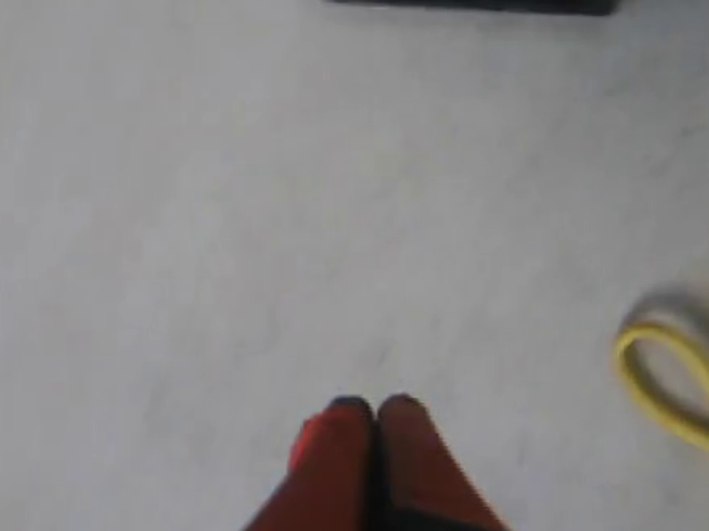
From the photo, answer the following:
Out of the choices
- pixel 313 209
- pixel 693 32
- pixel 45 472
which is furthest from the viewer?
pixel 45 472

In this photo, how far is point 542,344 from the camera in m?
0.219

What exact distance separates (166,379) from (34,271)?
0.194ft

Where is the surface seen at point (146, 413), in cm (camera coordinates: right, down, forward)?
(-6.6, 4.7, 25.5)

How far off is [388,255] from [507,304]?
1.45 inches

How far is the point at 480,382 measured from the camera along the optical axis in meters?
0.225

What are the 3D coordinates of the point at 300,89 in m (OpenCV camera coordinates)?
(-0.016, -0.053, 0.237)

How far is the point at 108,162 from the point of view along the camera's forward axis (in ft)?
0.847

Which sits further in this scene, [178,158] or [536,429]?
[178,158]

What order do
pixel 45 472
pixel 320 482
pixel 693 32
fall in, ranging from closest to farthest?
pixel 320 482, pixel 693 32, pixel 45 472

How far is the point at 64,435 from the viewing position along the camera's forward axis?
0.865ft

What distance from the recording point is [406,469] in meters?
0.093

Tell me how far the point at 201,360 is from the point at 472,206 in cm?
9.7

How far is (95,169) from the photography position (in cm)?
25.9

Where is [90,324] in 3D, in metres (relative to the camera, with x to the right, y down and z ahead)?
(-0.086, 0.019, 0.260)

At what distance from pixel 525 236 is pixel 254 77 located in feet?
0.314

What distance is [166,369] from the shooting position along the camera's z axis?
0.253 metres

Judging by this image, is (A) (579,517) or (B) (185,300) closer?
(A) (579,517)

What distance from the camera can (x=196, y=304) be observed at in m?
0.249

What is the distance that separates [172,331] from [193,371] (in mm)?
14

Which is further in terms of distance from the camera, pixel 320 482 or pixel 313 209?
pixel 313 209

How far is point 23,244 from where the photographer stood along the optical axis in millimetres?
268
